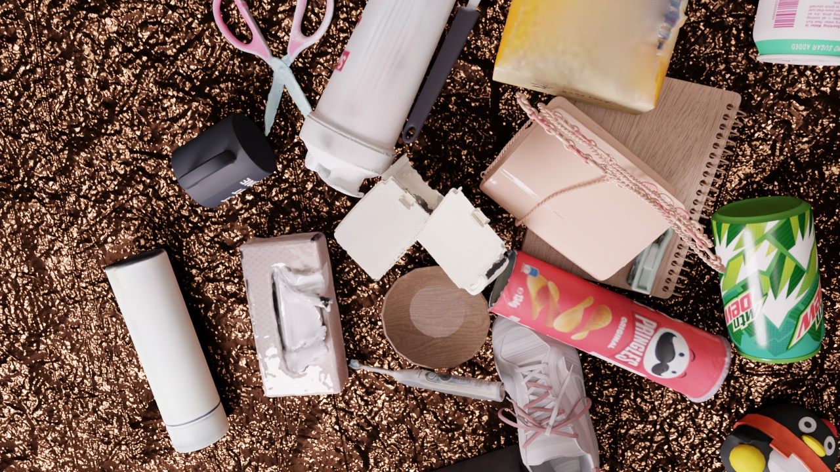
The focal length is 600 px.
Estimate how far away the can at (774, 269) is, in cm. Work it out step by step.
Edge pixels: (758, 197), (780, 364)
Physical span parallel to the image plane ~ 16.1 cm
Span in the image = sqrt((780 - 758)**2 + (364 - 197)**2) = 168 px
Depth = focal length * physical span / span in the image = 600 * 16.1 / 168 = 57.5 cm
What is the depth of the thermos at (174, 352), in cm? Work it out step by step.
Edge pixels: (134, 257), (207, 446)
Physical span parallel to the image plane ~ 23.3 cm
Span in the image = sqrt((207 - 134)**2 + (446 - 257)**2) = 203 px
Depth = focal length * physical span / span in the image = 600 * 23.3 / 203 = 68.9 cm
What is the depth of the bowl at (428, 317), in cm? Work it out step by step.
Edge pixels: (381, 317), (490, 317)
Physical span parallel to the image plane ~ 11.9 cm
Span in the image = 490 - 381 = 109 px
Depth = focal length * physical span / span in the image = 600 * 11.9 / 109 = 65.5 cm
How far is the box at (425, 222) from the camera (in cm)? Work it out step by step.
Edge pixels: (368, 191), (480, 292)
Physical span parallel to the image plane ~ 13.4 cm
Span in the image = sqrt((480 - 368)**2 + (292 - 191)**2) = 151 px
Depth = focal length * physical span / span in the image = 600 * 13.4 / 151 = 53.2 cm
